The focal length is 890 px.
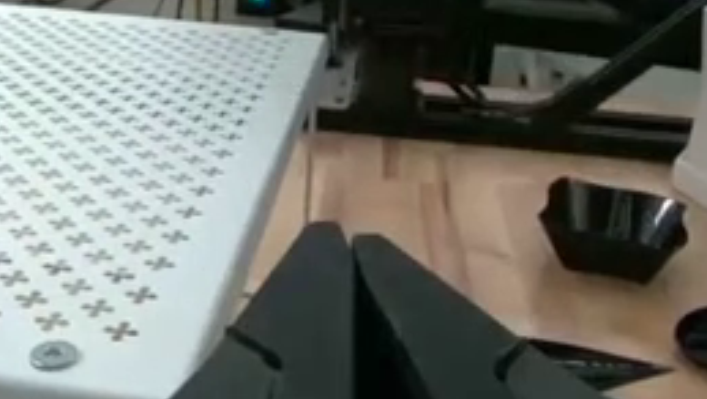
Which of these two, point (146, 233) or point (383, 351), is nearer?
point (383, 351)

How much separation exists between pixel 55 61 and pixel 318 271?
307mm

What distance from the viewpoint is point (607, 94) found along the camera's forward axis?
783 mm

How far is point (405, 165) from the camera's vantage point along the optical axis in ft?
2.316

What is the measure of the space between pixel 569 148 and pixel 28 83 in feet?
1.782

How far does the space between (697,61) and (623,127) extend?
0.083 meters

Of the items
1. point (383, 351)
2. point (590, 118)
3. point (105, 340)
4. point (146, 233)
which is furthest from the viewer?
point (590, 118)

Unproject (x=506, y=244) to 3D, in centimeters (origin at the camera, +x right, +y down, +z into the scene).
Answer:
(10.1, 2.9, 61.0)

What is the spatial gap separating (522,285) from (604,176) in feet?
0.663

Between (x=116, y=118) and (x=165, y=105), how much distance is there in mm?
26

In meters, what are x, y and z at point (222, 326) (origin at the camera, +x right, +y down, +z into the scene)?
(-0.032, 0.030, 0.215)

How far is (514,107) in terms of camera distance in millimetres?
807

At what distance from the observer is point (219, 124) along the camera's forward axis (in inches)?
12.71

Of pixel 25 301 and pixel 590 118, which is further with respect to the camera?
pixel 590 118

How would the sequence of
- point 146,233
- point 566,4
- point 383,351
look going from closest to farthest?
1. point 383,351
2. point 146,233
3. point 566,4

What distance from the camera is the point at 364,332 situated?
0.087 metres

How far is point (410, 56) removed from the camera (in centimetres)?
78.0

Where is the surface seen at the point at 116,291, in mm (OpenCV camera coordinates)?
(-57, 22, 210)

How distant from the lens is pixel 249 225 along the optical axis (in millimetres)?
254

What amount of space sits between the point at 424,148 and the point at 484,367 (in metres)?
0.668

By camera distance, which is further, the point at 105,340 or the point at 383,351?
the point at 105,340

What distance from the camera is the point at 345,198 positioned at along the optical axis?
64.2cm

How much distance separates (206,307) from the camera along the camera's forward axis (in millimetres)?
210
